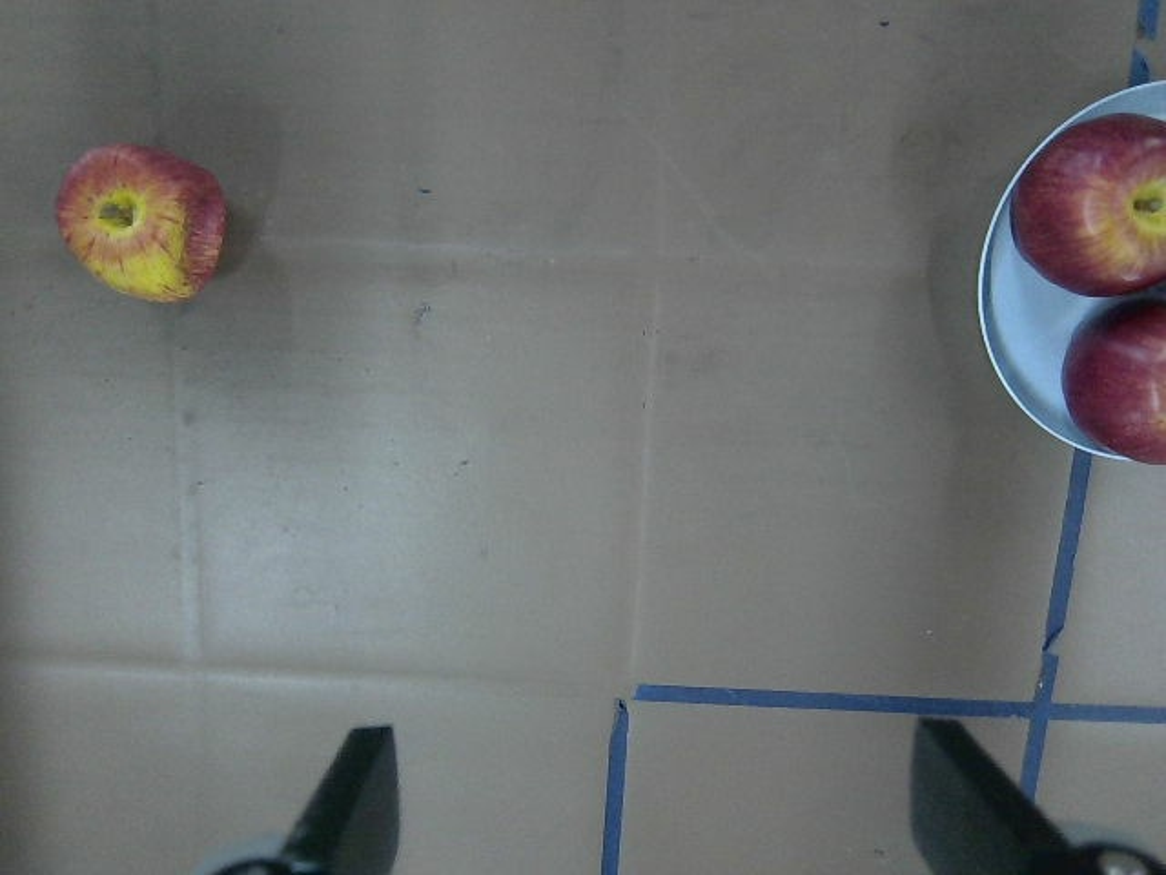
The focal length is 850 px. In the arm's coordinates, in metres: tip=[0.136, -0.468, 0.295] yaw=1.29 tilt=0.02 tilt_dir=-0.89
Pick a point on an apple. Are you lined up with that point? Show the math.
Apple: at (139, 210)
Where the gripper would land: (620, 481)
Error right in the image ≈ -0.213 m
Error up in the image ≈ 0.136 m
Image right, in the arm's axes = (cos(yaw), sin(yaw)) = (cos(1.29), sin(1.29)) = (0.277, 0.961)
Image up, in the arm's axes = (-sin(yaw), cos(yaw)) = (-0.961, 0.277)
Move = error right × image right + error up × image up = -0.213 × (0.277, 0.961) + 0.136 × (-0.961, 0.277) = (-0.190, -0.167) m
Goal = tip + move = (0.136, -0.468) + (-0.190, -0.167) = (-0.054, -0.635) m
Distance to move = √((-0.190)² + (-0.167)²) = 0.253 m
Lined up (within 0.02 m)? 0.253 ≥ 0.02, so no
